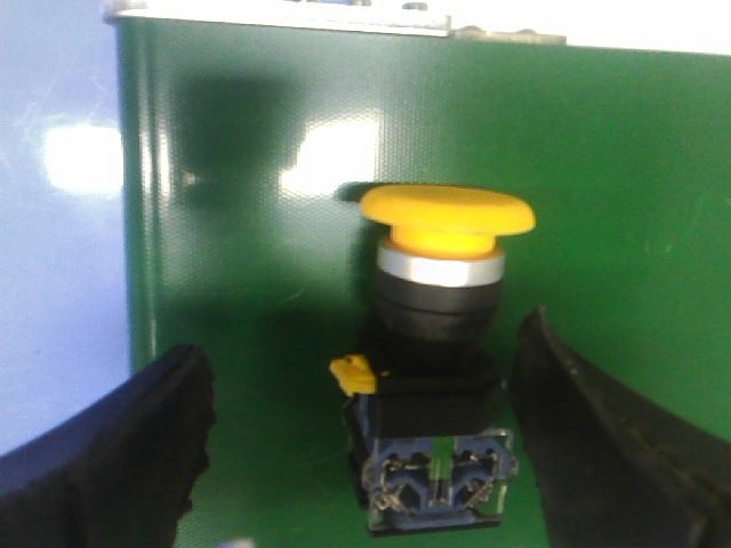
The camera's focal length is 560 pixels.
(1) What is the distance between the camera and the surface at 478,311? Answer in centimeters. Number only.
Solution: 12.7
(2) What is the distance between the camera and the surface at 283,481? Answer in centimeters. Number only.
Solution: 15.0
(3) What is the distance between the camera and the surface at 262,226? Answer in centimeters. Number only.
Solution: 13.8
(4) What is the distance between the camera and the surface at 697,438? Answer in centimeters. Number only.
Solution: 7.5
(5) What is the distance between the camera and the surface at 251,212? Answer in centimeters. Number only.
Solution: 13.7
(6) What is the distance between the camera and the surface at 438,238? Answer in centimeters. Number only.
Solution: 12.6
